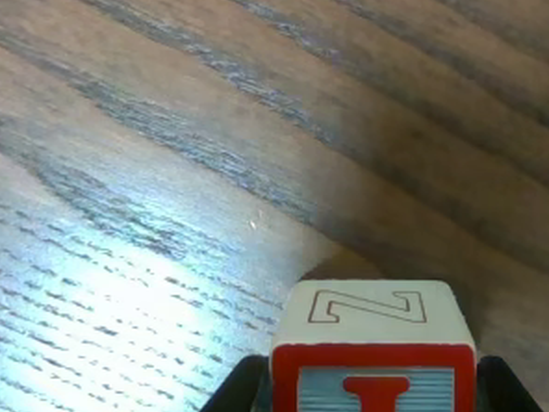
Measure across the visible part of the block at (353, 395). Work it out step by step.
Physical size ≈ 2.8 cm
Edge pixels: (273, 395), (473, 395)
Apparent size = 473 - 273 = 200 px
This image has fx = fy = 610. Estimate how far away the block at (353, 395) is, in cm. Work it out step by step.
Distance from the camera = focal length × physical size / apparent size = 610 × 2.8 / 200 = 8.5 cm
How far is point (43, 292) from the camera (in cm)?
11.5
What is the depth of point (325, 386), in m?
0.08
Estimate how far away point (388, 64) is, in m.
0.11
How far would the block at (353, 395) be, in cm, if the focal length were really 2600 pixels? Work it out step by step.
Distance from the camera = focal length × physical size / apparent size = 2600 × 2.8 / 200 = 36.4 cm
